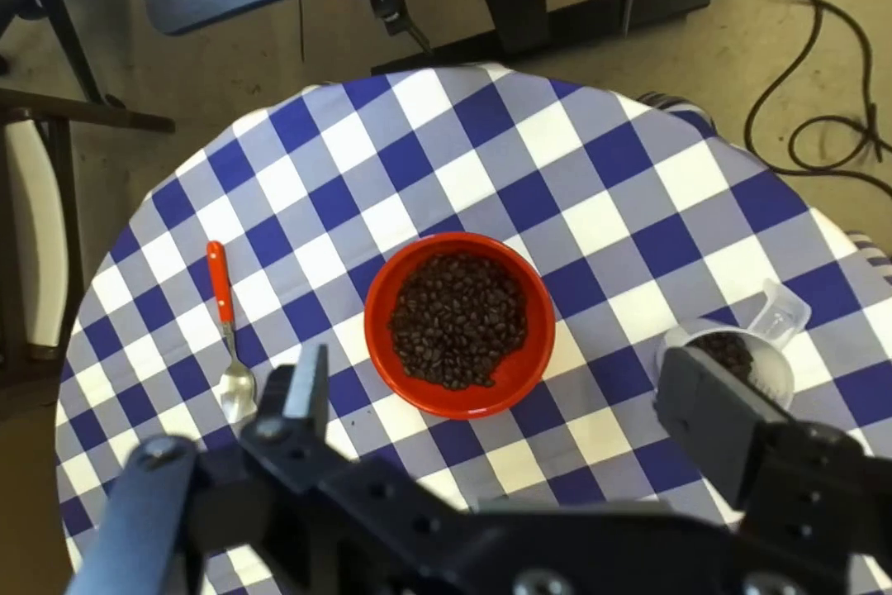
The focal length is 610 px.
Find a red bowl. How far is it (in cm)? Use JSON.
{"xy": [477, 402], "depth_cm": 54.0}
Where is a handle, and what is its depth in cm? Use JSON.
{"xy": [216, 253], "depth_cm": 64.9}
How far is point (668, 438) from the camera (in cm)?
53.9
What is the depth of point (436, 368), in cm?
57.3
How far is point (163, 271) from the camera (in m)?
0.684
